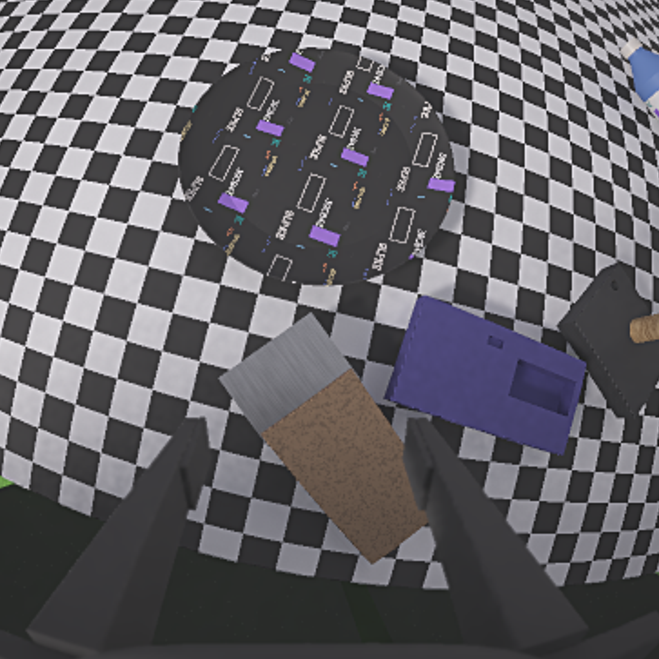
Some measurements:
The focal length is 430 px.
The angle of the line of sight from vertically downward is 10°.
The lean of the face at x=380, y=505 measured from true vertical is 77°.
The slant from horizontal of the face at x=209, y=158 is 21°.
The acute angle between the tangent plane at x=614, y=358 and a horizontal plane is 1°.
